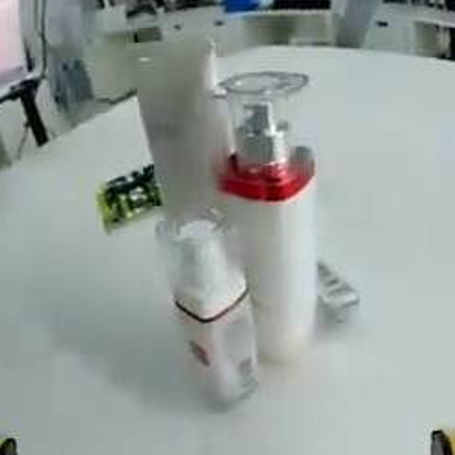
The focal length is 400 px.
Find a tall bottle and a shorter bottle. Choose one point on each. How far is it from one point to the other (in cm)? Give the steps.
Tall bottle: at (268, 181), depth ≈ 16.8 cm
Shorter bottle: at (214, 311), depth ≈ 17.1 cm
Gap across the image ≈ 6.1 cm
Depth gap = 17.1 - 16.8 = 0.3 cm
Distance = √(gap across the image² + depth gap²) = √(6.1² + 0.3²) = 6.1 cm
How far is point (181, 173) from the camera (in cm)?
20.1
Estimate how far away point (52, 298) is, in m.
0.33
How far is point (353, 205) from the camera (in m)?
0.36
